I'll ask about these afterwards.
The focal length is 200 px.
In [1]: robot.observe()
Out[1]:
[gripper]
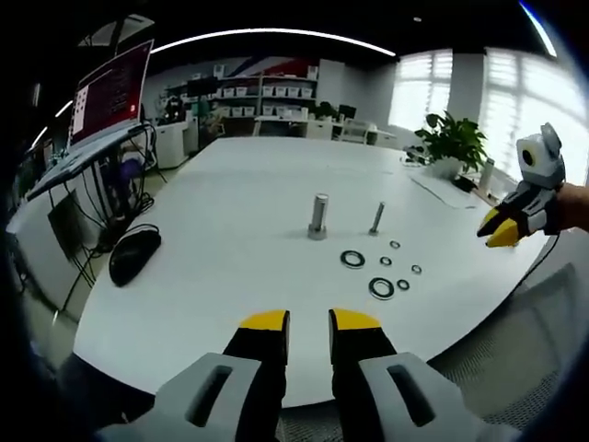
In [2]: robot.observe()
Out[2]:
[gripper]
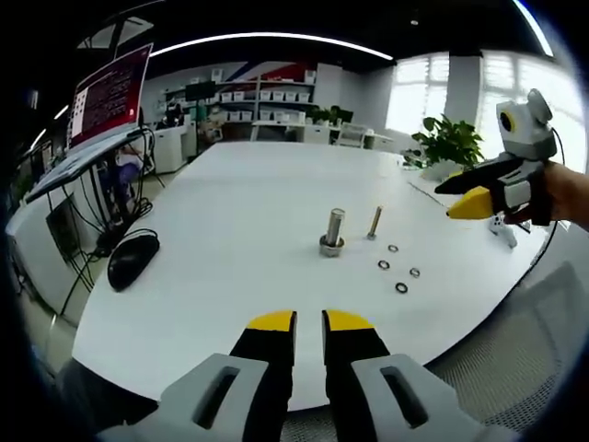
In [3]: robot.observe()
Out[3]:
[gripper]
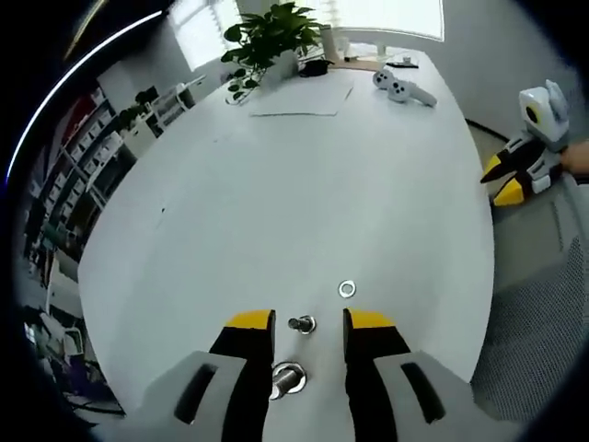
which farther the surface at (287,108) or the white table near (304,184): surface at (287,108)
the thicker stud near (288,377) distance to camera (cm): 13.8
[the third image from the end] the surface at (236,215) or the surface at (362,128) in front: surface at (236,215)
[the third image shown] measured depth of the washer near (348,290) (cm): 19.9
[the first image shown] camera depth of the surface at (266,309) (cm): 19.2
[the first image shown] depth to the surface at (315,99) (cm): 443.1
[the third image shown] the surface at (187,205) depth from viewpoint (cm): 33.1
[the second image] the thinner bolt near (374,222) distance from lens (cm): 31.5
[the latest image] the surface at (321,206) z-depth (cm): 26.2
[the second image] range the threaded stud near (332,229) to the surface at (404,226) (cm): 21.0
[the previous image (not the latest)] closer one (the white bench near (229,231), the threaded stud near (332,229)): threaded stud
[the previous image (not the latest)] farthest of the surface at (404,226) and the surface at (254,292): surface at (404,226)
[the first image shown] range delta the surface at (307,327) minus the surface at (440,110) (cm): -196.8
